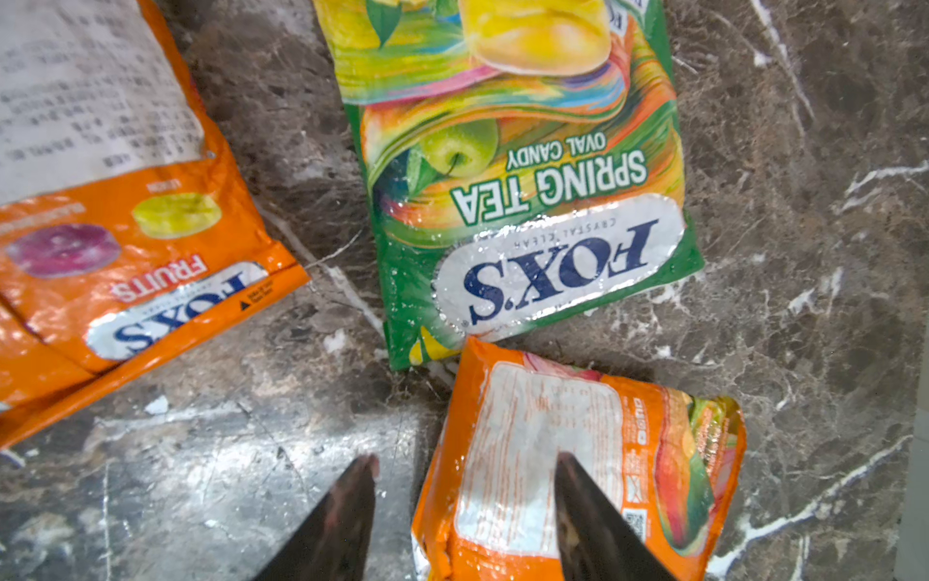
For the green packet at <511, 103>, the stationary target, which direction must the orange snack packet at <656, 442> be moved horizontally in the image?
left
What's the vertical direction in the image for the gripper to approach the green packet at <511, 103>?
up
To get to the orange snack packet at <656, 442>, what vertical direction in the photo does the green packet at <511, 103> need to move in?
down
